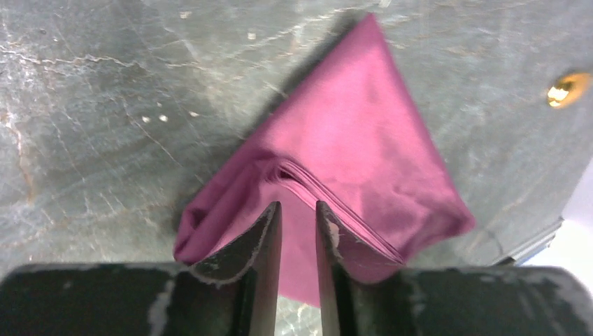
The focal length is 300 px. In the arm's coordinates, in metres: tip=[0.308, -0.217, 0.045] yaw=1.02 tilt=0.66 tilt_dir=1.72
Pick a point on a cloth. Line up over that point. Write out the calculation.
Cloth: at (340, 150)
Going straight down, the gripper lands at: (269, 179)
Error right in the picture ~ 0.052 m
Error up in the picture ~ 0.005 m
Picture right, in the arm's axes = (cos(yaw), sin(yaw)) = (cos(1.02), sin(1.02)) = (0.523, 0.852)
Picture up, in the arm's axes = (-sin(yaw), cos(yaw)) = (-0.852, 0.523)
Move = error right * picture right + error up * picture up = 0.052 * (0.523, 0.852) + 0.005 * (-0.852, 0.523) = (0.023, 0.047) m
Target = tip + move = (0.308, -0.217) + (0.023, 0.047) = (0.331, -0.170) m
Distance to move = sqrt(0.023**2 + 0.047**2) = 0.052 m
Already lined up (within 0.02 m)? 0.052 >= 0.02, so no
